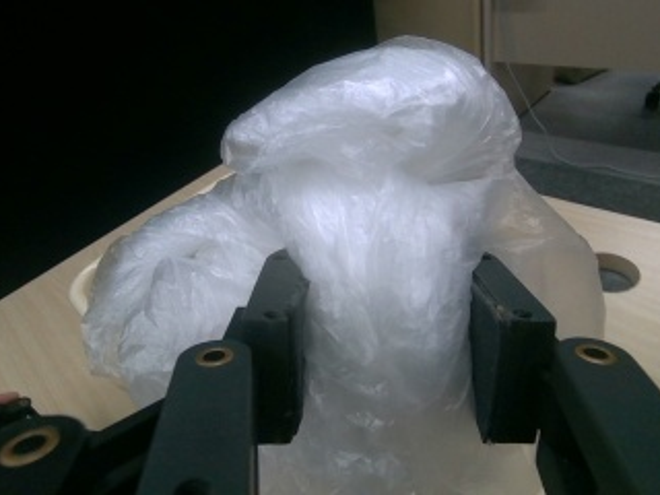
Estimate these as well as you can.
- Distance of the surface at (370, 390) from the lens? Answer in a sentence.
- As far as I can tell, the surface at (370, 390) is 8.9 cm from the camera.
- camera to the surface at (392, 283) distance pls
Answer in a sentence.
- The surface at (392, 283) appears at a camera distance of 9.0 cm.
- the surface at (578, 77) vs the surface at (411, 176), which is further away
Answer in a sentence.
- Of the surface at (578, 77) and the surface at (411, 176), the camera is farther from the surface at (578, 77).
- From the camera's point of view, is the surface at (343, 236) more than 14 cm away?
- no
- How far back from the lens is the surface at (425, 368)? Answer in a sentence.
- The scene depth at the surface at (425, 368) is 8.8 cm.
